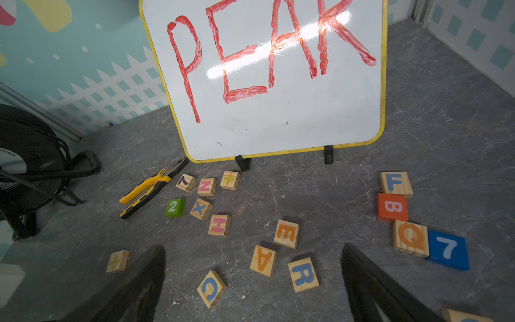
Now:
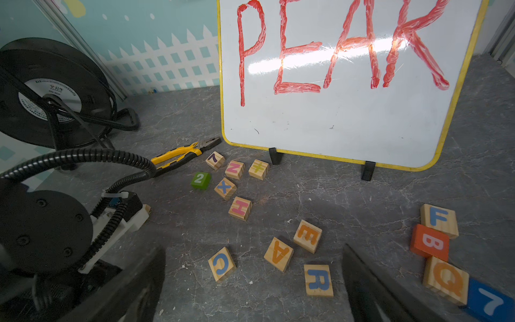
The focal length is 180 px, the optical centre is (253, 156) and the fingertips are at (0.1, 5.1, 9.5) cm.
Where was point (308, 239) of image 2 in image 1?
[287, 237]
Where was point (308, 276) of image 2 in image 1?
[293, 274]
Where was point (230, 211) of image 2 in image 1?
[209, 231]
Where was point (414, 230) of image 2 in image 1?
[377, 199]
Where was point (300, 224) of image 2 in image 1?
[277, 224]
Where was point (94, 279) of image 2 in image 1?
out of view
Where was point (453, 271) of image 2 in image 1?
[413, 228]
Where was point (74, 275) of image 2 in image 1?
out of view
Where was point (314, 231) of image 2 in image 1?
[291, 228]
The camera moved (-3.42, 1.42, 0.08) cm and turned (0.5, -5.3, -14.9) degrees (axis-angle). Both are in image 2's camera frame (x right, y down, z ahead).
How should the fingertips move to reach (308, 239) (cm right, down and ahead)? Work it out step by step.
Same point in image 1: (287, 237)
Lens distortion: small
Corrected for the turn = (287, 237) rotated by (-0.5, 5.3, 14.9) degrees = (282, 249)
Parallax in x = 282 - 308 = -26 px
Pixels from centre = 282 - 253 = 29 px
Depth = (focal length · move right - pixels from centre · move ahead) / parallax = (180 · (-3.42) - 29 · 0.08) / (-26) = (-615.6 - 2.32) / (-26) = -617.92 / (-26) = 23.8 cm
Right of the camera ≈ 7.2 cm
Down from the camera ≈ 10.2 cm
Offset = (right, down, depth) - fingertips = (7.2, 10.2, 23.8) - (0.1, 5.1, 9.5) = (7.1, 5.1, 14.3) cm
Between the fingers? no
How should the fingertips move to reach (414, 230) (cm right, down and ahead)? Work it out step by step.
Same point in image 1: (377, 199)
Lens distortion: small
Corrected for the turn = (377, 199) rotated by (-0.5, 5.3, 14.9) degrees = (386, 239)
Parallax in x = 386 - 414 = -28 px
Pixels from centre = 386 - 253 = 133 px
Depth = (focal length · move right - pixels from centre · move ahead) / parallax = (180 · (-3.42) - 133 · 0.08) / (-28) = (-615.6 - 10.64) / (-28) = -626.24 / (-28) = 22.4 cm
Right of the camera ≈ 20.1 cm
Down from the camera ≈ 8.6 cm
Offset = (right, down, depth) - fingertips = (20.1, 8.6, 22.4) - (0.1, 5.1, 9.5) = (20.0, 3.5, 12.9) cm
Between the fingers? no
